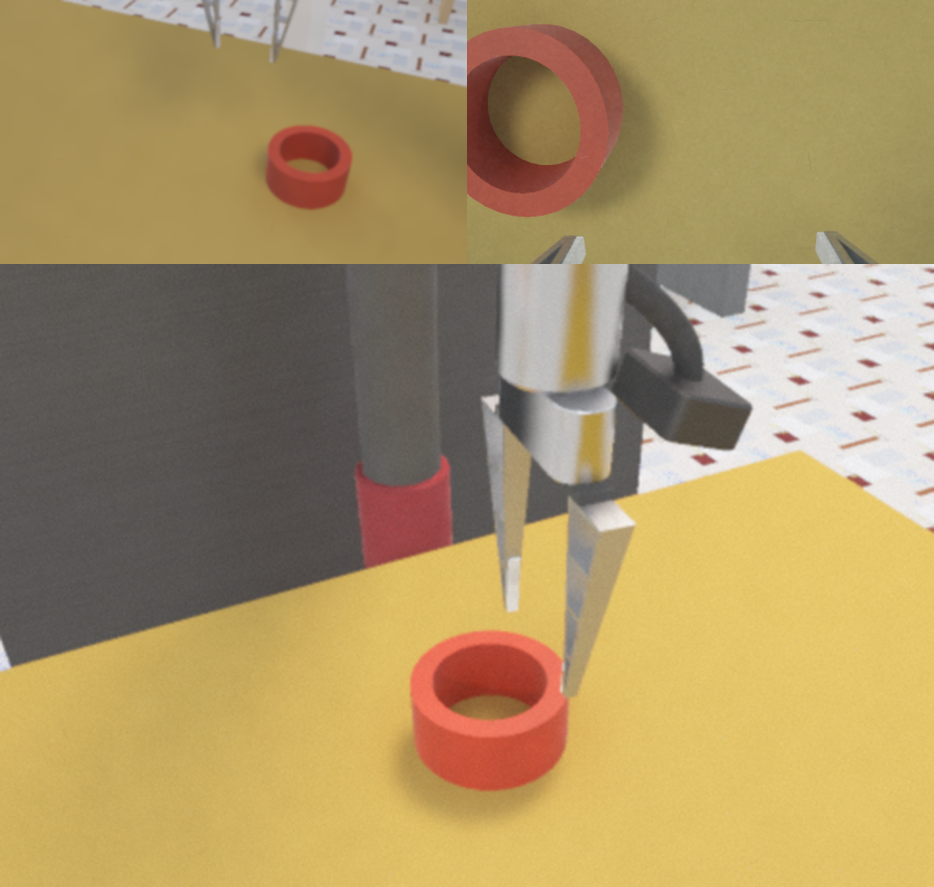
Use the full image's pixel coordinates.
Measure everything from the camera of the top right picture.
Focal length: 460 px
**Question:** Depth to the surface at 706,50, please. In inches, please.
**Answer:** 10.4

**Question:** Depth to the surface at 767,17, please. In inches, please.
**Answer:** 10.2

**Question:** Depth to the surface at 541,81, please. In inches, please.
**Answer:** 10.6

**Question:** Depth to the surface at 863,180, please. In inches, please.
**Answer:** 11.3

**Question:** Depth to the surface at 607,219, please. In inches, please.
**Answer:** 11.5

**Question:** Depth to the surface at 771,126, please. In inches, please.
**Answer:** 10.9

